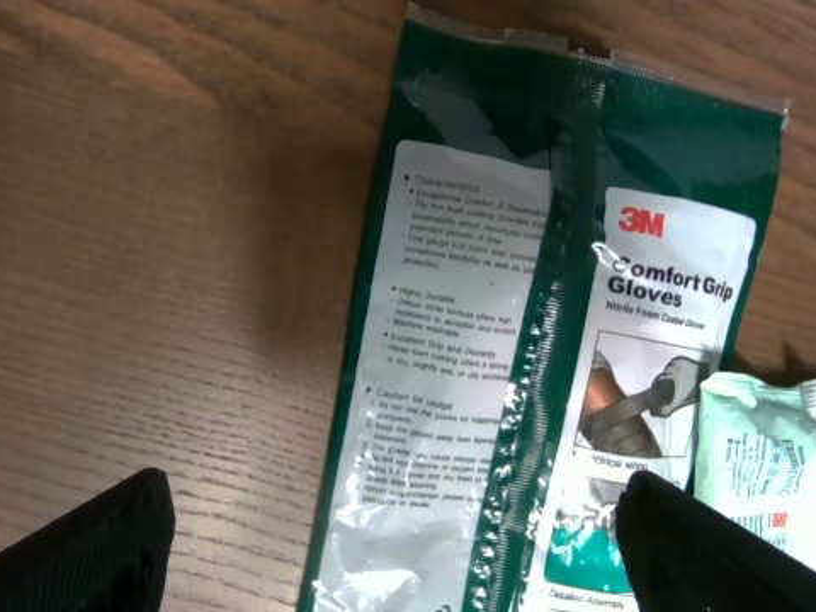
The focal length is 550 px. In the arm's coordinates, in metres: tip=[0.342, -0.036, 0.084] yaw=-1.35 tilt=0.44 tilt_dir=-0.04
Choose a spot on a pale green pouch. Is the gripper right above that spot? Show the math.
Pale green pouch: at (808, 466)
Spot straight below the gripper: (356, 403)
Error right in the image ≈ 0.148 m
Error up in the image ≈ -0.020 m
Image right, in the arm's axes = (cos(yaw), sin(yaw)) = (cos(-1.35), sin(-1.35)) = (0.219, -0.976)
Image up, in the arm's axes = (-sin(yaw), cos(yaw)) = (0.976, 0.219)
Move = error right * image right + error up * image up = 0.148 * (0.219, -0.976) + (-0.020) * (0.976, 0.219) = (0.013, -0.149) m
Target = tip + move = (0.342, -0.036) + (0.013, -0.149) = (0.355, -0.185) m
Distance to move = sqrt(0.013^2 + (-0.149)^2) = 0.150 m
Lined up (within 0.02 m)? 0.150 >= 0.02, so no
